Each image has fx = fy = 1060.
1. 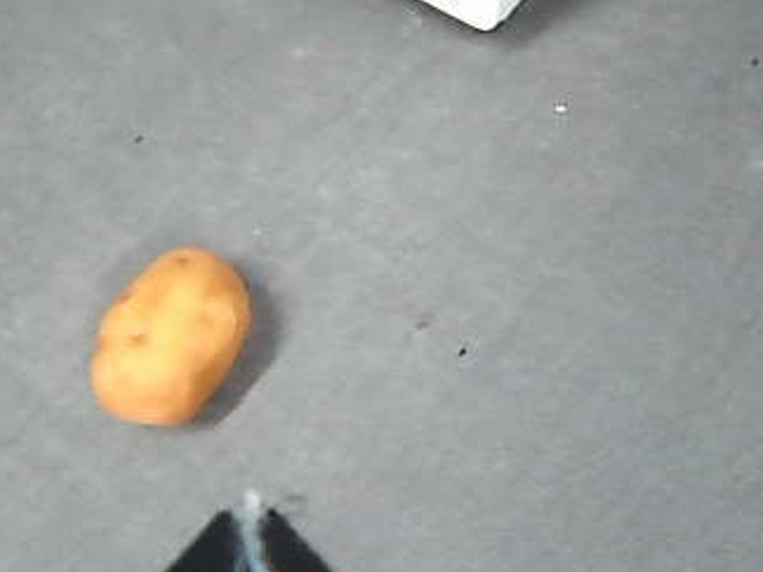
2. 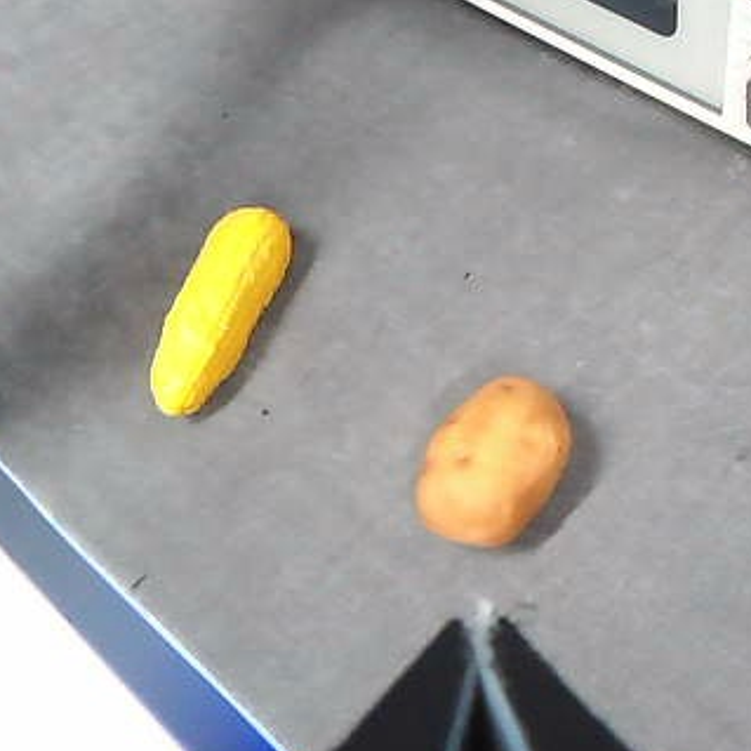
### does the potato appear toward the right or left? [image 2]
right

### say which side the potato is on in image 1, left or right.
left

